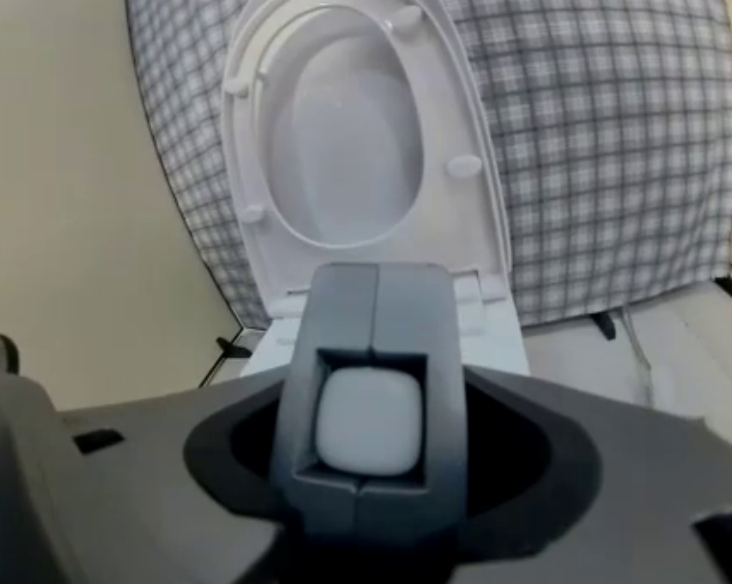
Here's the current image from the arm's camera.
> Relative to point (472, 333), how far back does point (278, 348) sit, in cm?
~9.1 cm.
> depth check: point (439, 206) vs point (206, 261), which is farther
Point (206, 261).
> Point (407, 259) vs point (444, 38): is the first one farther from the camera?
Yes.
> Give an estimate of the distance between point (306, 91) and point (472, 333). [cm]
~41.0 cm.
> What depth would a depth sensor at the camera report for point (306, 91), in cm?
~30.9 cm.
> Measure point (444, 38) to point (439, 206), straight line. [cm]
~19.7 cm.
